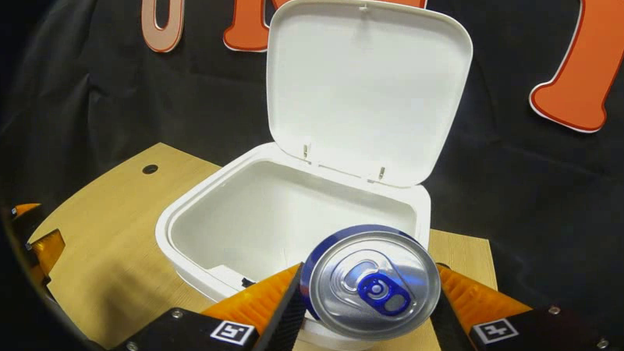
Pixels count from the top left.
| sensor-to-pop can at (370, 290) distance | 9.7 cm |
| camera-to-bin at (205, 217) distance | 22.6 cm |
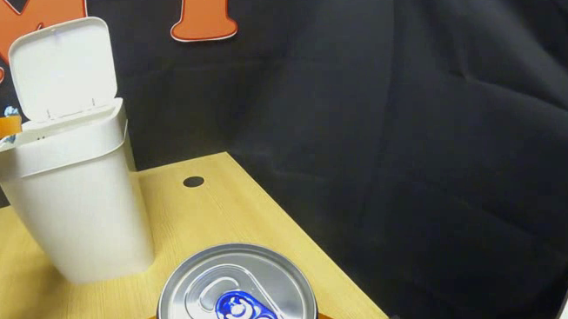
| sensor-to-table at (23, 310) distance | 23.6 cm |
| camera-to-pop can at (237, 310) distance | 9.3 cm |
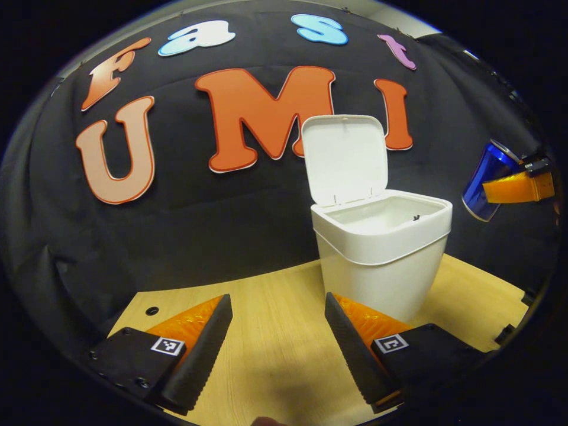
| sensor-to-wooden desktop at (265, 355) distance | 27.6 cm |
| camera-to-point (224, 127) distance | 37.5 cm |
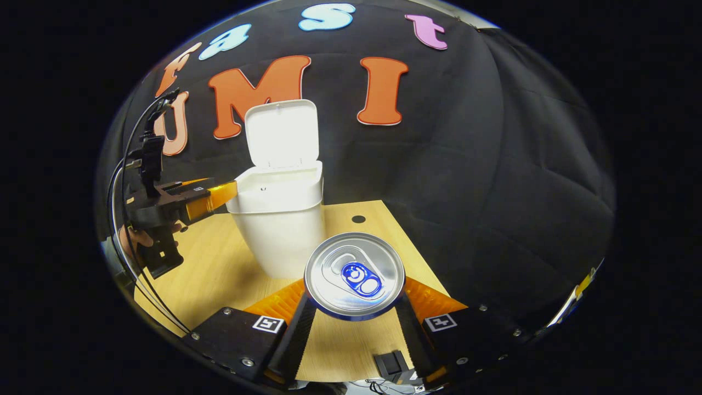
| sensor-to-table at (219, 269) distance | 39.2 cm |
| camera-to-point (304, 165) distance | 44.0 cm |
